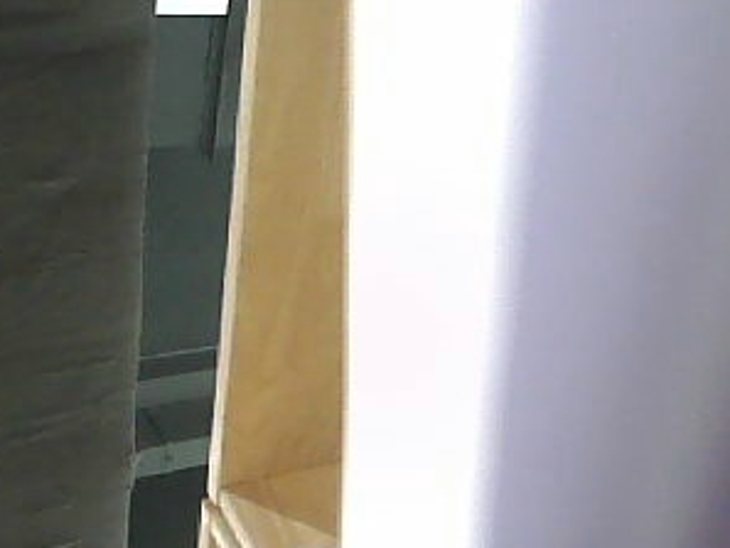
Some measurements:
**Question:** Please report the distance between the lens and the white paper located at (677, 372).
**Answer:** The distance between the lens and the white paper located at (677, 372) is 5.5cm.

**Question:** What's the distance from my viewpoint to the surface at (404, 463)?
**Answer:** Along the camera's viewing axis, the surface at (404, 463) is 6.5cm out.

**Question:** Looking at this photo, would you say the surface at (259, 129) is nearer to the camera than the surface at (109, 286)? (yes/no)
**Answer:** yes

